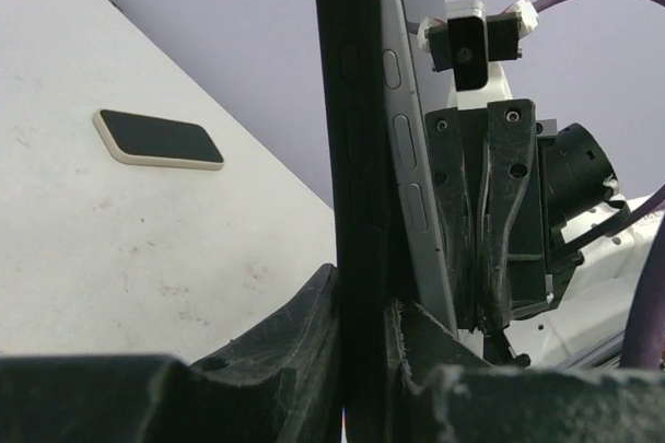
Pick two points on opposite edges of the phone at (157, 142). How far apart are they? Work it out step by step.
Physical size ≈ 14.7 cm
Edges: (99, 134), (219, 152)
Apparent size = sqrt((219 - 99)^2 + (152 - 134)^2) = 121 px
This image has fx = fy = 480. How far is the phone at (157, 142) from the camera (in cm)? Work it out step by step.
Depth = focal length * physical size / apparent size = 480 * 14.7 / 121 = 58.3 cm
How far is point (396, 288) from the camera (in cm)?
11.6
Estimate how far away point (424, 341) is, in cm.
8.6
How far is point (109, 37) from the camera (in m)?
0.65
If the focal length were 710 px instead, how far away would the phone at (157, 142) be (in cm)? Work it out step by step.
Depth = focal length * physical size / apparent size = 710 * 14.7 / 121 = 86.3 cm
